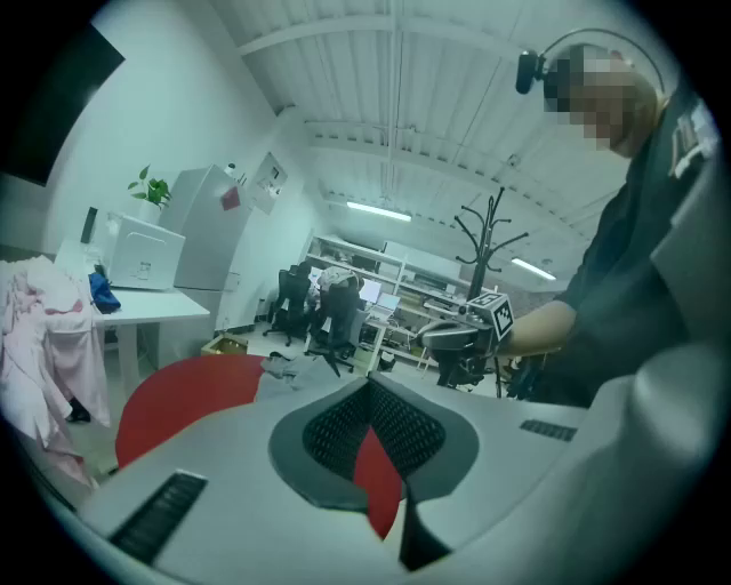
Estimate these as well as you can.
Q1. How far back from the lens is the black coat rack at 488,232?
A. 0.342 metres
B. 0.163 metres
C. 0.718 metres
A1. C. 0.718 metres

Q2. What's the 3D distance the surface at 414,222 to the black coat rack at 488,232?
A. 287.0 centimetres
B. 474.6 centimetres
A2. A. 287.0 centimetres

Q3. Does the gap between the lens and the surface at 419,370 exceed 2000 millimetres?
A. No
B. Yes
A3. B. Yes

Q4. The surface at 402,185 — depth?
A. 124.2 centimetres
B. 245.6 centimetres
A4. B. 245.6 centimetres

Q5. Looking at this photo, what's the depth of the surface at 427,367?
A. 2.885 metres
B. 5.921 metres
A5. A. 2.885 metres

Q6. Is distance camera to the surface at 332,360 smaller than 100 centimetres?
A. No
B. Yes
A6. A. No

